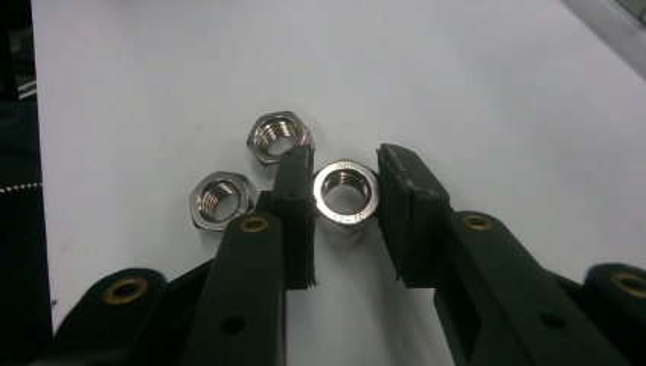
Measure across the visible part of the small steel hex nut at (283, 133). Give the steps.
True size ≈ 2.0 cm
Edges: (253, 153), (302, 122)
Apparent size = √((302 − 253)² + (153 − 122)²) = 58 px
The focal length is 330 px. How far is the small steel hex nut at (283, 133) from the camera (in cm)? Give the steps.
Depth = focal length × true size / apparent size = 330 × 2.0 / 58 = 11.4 cm
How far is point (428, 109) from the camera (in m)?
0.126
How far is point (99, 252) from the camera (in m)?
0.121
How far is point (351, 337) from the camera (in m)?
0.099
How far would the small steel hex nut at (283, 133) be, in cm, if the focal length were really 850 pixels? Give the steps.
Depth = focal length × true size / apparent size = 850 × 2.0 / 58 = 29.3 cm
